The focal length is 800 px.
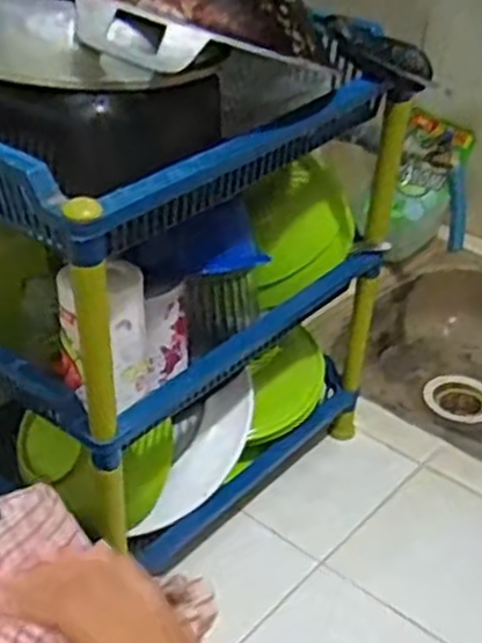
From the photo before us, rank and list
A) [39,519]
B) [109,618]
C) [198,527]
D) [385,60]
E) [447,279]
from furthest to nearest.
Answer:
[447,279] → [198,527] → [385,60] → [39,519] → [109,618]

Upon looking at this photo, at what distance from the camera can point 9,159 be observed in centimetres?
48.6

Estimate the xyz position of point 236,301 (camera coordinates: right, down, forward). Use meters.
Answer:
(-0.004, -0.015, 0.714)

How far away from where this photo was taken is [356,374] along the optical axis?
0.893m

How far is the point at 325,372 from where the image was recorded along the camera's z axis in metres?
0.907

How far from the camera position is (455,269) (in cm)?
132.8

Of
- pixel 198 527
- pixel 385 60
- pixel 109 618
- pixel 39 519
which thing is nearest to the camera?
pixel 109 618

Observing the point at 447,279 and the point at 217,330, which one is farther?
the point at 447,279

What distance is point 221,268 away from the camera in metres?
0.674

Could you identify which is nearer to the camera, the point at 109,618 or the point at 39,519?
the point at 109,618

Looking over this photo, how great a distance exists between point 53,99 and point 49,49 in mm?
30

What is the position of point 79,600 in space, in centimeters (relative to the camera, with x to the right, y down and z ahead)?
(-7.1, 12.2, 33.4)

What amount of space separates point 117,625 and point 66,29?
0.343m

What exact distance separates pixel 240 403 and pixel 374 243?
0.200 meters

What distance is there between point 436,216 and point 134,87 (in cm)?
89.0

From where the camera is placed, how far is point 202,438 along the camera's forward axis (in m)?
0.771

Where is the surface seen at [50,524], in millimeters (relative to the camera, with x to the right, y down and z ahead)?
(-98, 105, 398)

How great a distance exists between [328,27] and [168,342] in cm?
27.7

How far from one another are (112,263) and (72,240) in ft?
0.423

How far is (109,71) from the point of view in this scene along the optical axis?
20.02 inches

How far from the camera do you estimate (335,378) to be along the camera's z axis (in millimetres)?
916

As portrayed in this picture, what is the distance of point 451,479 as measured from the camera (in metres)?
0.922

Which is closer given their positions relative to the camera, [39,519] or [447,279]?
[39,519]
